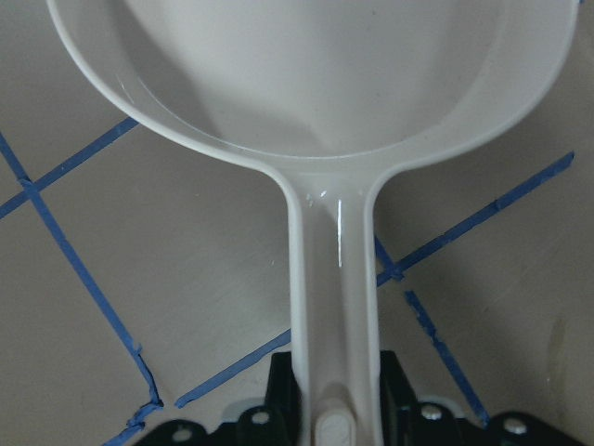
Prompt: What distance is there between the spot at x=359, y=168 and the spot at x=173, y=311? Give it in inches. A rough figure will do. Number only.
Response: 11

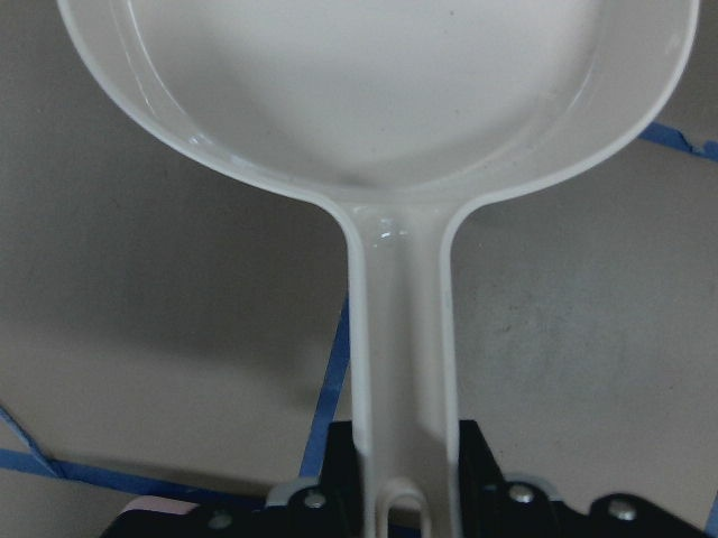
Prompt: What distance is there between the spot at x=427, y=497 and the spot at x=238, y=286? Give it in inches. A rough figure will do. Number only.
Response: 6

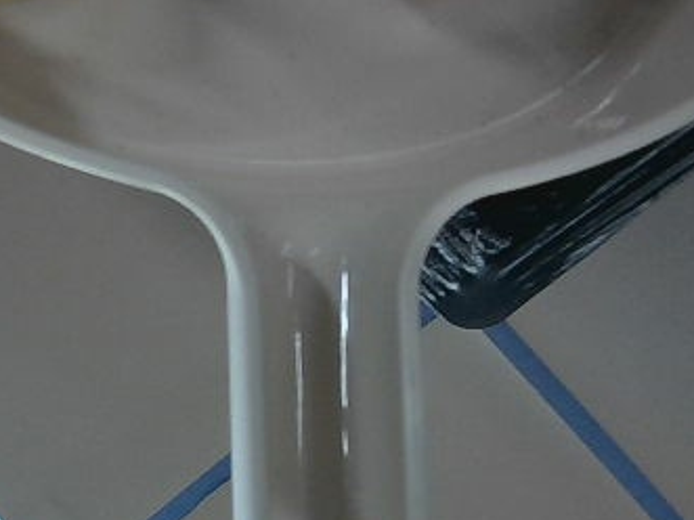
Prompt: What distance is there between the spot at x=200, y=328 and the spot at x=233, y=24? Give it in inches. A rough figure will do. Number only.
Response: 9

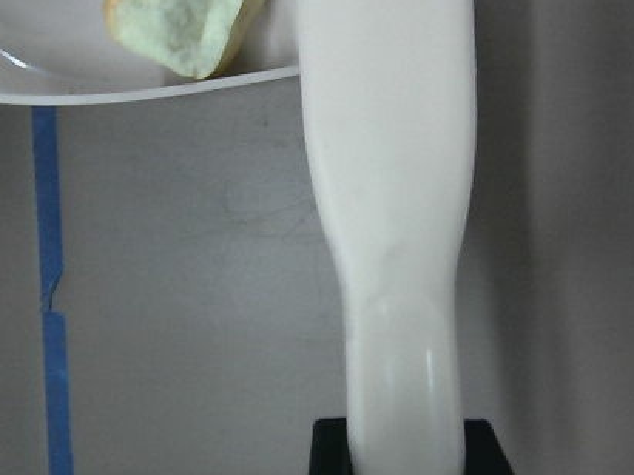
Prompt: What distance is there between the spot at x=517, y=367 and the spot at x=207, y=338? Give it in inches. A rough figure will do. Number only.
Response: 5

